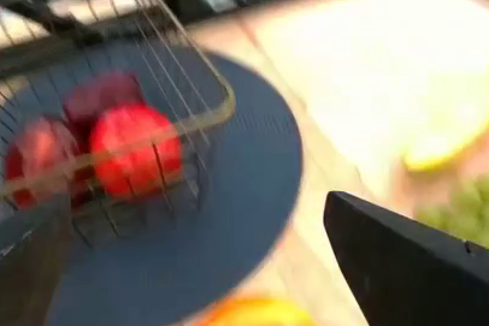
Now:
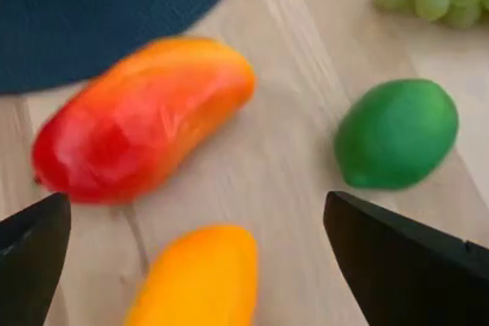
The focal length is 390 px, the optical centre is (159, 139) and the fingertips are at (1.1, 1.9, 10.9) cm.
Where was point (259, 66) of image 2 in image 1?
[317, 307]
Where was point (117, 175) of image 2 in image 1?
out of view
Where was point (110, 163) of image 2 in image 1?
out of view
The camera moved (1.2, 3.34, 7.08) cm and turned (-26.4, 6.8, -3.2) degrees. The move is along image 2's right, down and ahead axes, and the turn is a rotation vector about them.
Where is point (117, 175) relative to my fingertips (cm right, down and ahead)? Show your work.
Same point in image 1: out of view, so can't triangulate
Depth ≈ 17.7 cm
Right of the camera = (x − centre x) × depth / focal length = (117 − 159) × 17.7 / 390 = -1.9 cm
Down from the camera = (y − centre y) × depth / focal length = (175 − 139) × 17.7 / 390 = 1.6 cm
From the fingertips = (right, down, depth) − fingertips = (-1.9, 1.6, 17.7) − (1.1, 1.9, 10.9) = (-3.0, -0.3, 6.8) cm
Between the fingers? no
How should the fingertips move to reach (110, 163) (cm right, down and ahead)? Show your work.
Same point in image 1: out of view, so can't triangulate
Depth ≈ 17.5 cm
Right of the camera = (x − centre x) × depth / focal length = (110 − 159) × 17.5 / 390 = -2.2 cm
Down from the camera = (y − centre y) × depth / focal length = (163 − 139) × 17.5 / 390 = 1.1 cm
From the fingertips = (right, down, depth) − fingertips = (-2.2, 1.1, 17.5) − (1.1, 1.9, 10.9) = (-3.3, -0.8, 6.6) cm
Between the fingers? no
